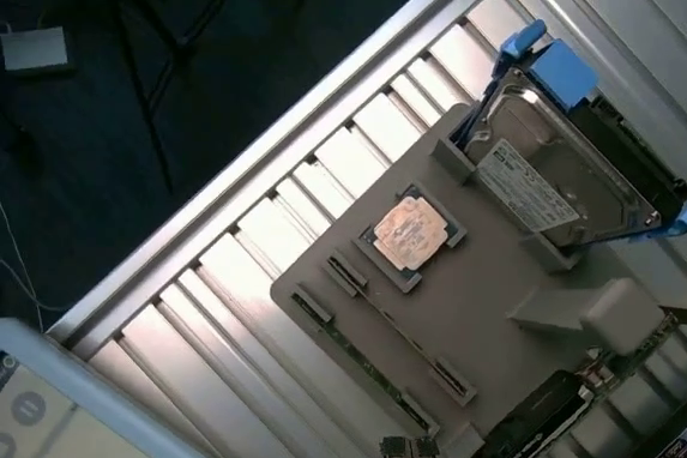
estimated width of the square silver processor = 4.9 cm
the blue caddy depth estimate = 24.3 cm
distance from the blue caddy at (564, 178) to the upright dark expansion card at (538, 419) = 14.7 cm
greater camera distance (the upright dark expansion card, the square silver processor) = the square silver processor
